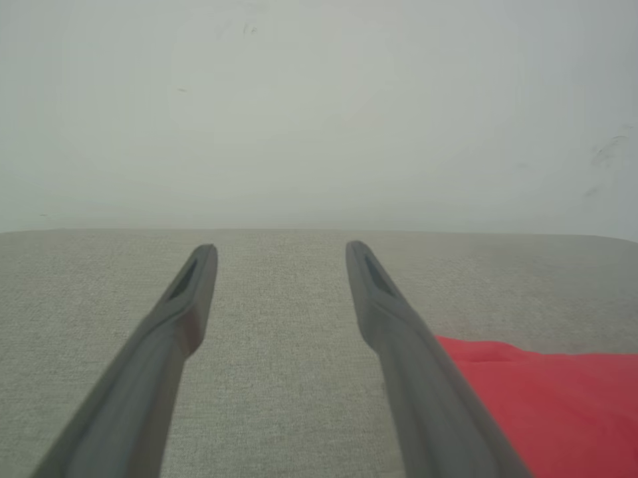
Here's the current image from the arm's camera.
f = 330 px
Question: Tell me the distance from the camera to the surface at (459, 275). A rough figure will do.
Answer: The surface at (459, 275) sits about 15 inches away.

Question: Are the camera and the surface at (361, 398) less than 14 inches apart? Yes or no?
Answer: yes

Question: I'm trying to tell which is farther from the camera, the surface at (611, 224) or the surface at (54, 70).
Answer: the surface at (611, 224)

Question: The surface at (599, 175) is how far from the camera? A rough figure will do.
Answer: Approximately 28 inches.

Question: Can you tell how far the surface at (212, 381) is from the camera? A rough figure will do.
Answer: That's 9 inches.

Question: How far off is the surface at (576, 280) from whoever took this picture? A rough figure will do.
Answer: 16 inches.

